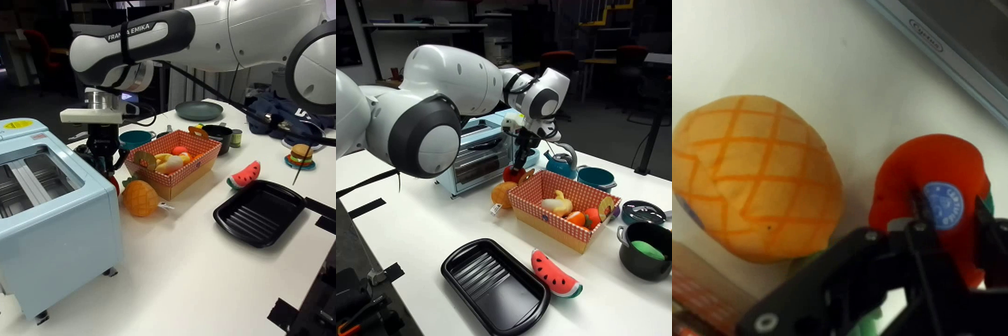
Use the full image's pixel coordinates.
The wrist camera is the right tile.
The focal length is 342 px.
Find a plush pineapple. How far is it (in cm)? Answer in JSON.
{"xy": [753, 177], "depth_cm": 16.0}
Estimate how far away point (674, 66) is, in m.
0.25
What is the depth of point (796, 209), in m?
0.17
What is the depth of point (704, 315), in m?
0.14
